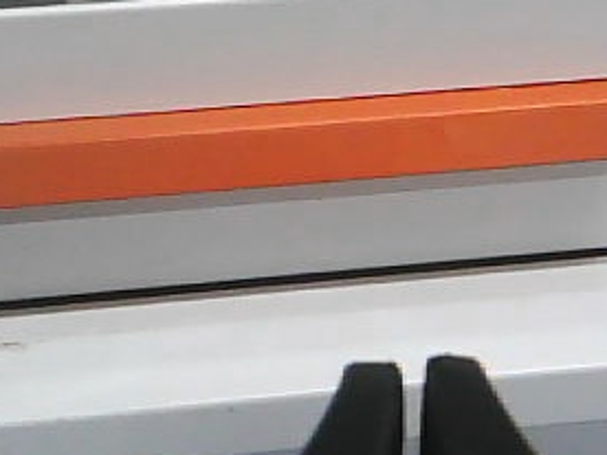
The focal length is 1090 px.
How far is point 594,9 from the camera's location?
14.34 inches

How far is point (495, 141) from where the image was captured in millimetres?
361

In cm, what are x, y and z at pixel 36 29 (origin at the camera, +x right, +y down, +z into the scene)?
(-8.7, -6.5, 36.4)

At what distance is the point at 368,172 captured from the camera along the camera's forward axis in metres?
0.363

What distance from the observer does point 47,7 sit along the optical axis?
0.365 meters

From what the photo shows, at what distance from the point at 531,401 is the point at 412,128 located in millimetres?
98

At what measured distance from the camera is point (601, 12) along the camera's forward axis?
1.196 ft

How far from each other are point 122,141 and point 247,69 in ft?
0.161

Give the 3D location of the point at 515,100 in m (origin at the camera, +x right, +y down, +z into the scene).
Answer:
(0.072, -0.043, 0.364)

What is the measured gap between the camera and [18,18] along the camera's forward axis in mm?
363

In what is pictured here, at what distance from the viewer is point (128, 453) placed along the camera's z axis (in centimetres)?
35.6

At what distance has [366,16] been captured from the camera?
0.365 meters

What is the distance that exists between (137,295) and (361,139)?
0.357ft

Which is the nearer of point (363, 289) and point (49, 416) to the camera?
point (49, 416)

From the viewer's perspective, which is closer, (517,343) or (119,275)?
(517,343)

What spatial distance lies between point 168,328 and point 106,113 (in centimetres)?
7.6

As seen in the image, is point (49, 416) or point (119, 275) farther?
point (119, 275)

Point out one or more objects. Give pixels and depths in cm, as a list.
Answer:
- orange bar [181, 150]: 35.9 cm
